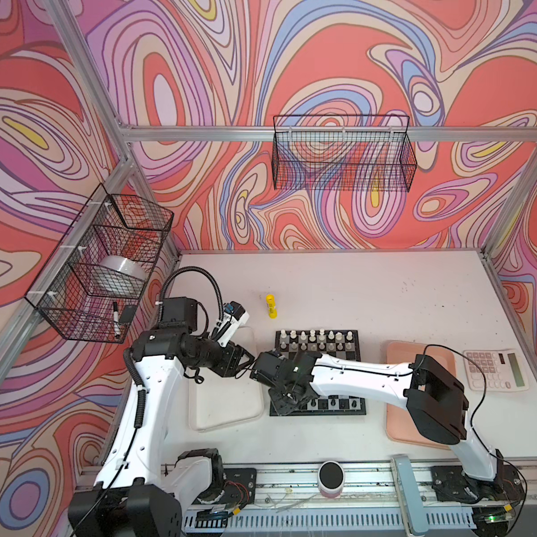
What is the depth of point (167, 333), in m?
0.534
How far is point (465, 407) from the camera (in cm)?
55.4
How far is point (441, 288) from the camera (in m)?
1.135
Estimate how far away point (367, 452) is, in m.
0.801
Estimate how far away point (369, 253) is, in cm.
127.1
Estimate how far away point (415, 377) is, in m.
0.524
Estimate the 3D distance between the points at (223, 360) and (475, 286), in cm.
88.9
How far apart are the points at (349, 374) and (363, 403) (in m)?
0.342
